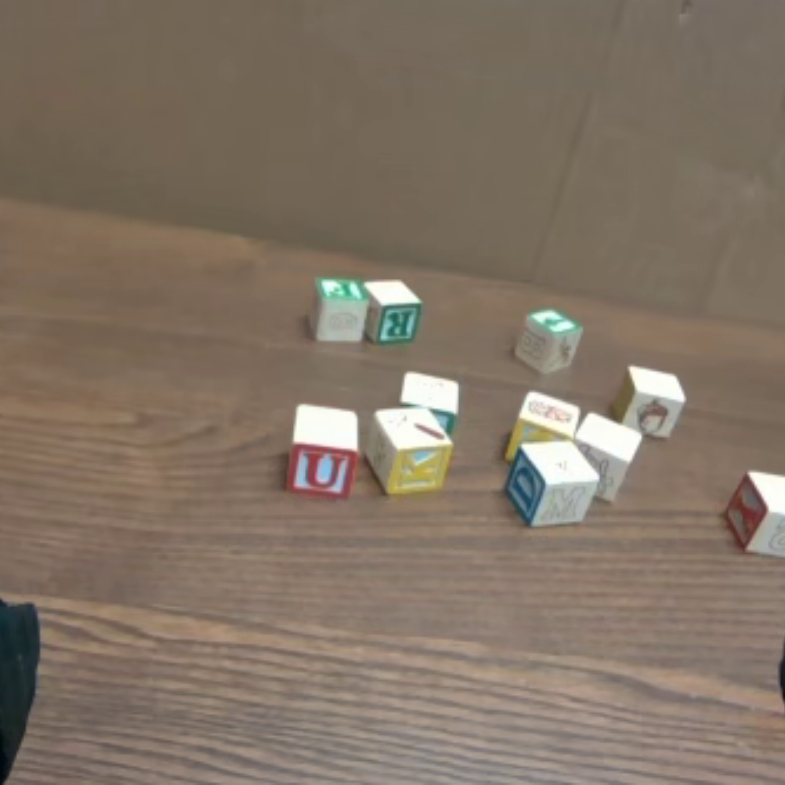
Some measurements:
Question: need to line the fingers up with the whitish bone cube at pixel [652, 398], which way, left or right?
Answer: right

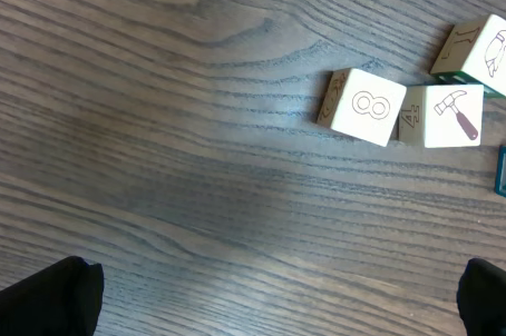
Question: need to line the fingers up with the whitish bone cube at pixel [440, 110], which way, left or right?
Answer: right

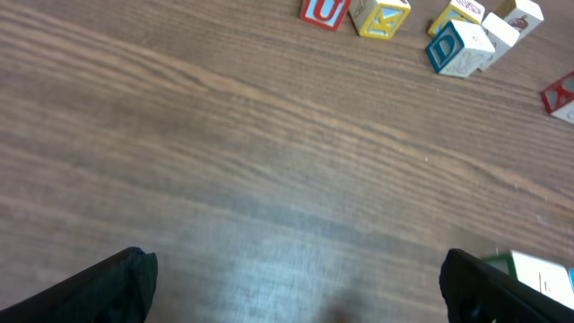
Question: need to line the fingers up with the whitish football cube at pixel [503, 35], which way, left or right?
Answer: right

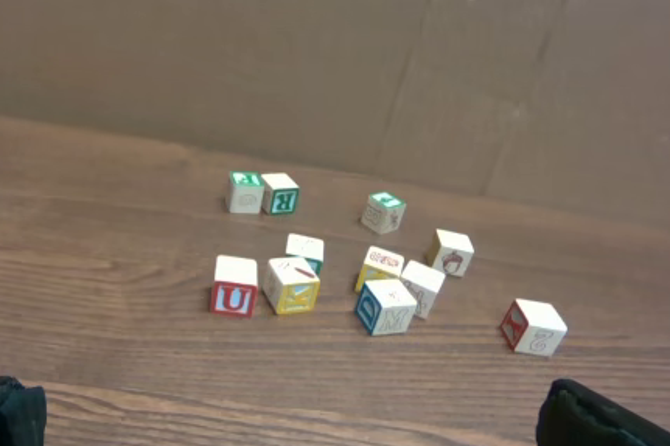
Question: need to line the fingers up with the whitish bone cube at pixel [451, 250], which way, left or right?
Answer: right

